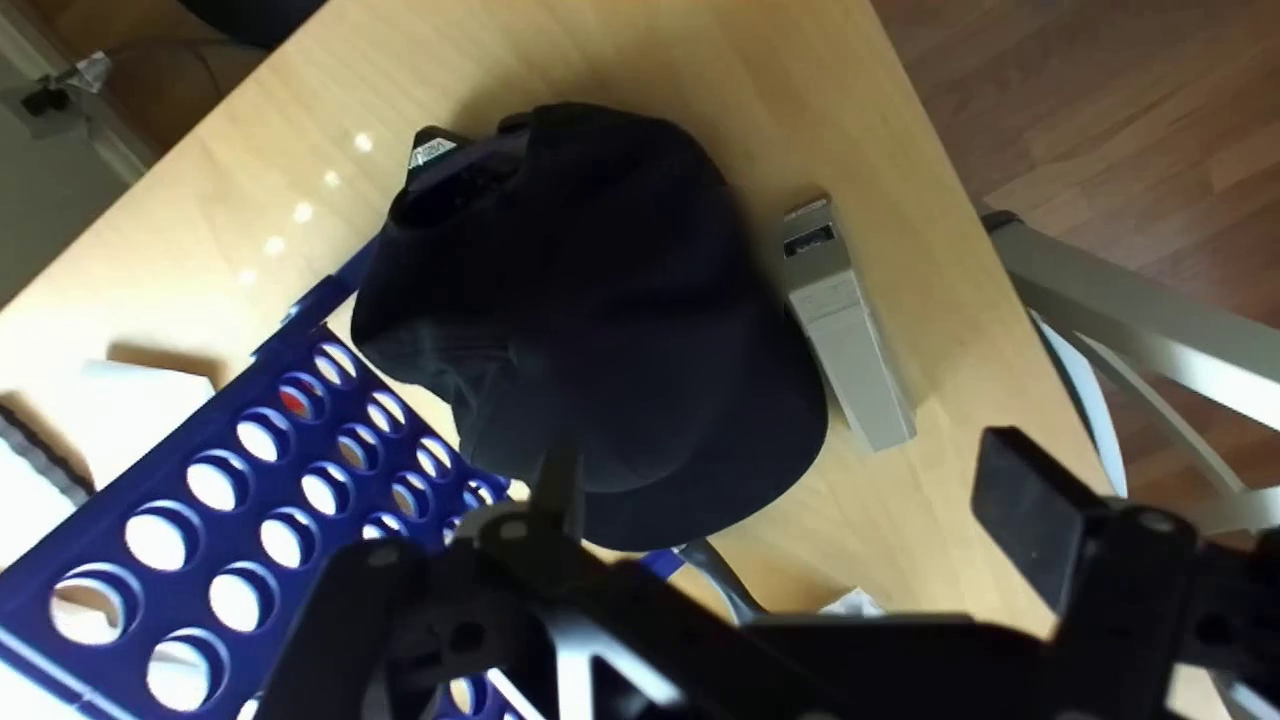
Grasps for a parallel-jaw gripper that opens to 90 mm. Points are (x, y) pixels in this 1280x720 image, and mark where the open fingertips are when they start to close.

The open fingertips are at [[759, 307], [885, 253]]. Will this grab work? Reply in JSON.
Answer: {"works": false, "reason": "blocked"}

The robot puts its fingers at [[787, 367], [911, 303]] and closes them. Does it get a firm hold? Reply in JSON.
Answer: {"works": true}

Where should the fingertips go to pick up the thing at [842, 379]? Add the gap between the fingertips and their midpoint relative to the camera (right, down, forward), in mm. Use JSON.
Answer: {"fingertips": [[801, 359], [898, 322]], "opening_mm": 51, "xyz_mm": [106, -12, 378]}

